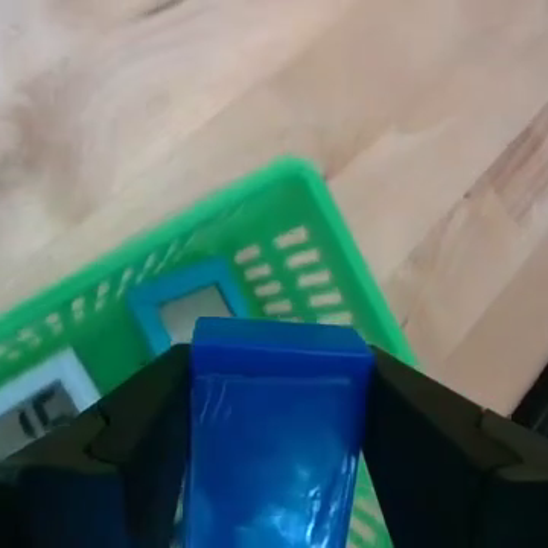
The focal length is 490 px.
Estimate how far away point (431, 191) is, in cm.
23.2
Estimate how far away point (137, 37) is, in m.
0.181
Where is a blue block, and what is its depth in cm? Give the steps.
Pixel: (282, 373)
Edge pixels: (192, 431), (359, 440)
Span in the image = sqrt((359 - 192)^2 + (440 - 431)^2) = 167 px
Physical span: about 3.2 cm
Depth = focal length * physical span / span in the image = 490 * 3.2 / 167 = 9.4 cm
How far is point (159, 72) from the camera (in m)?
0.183
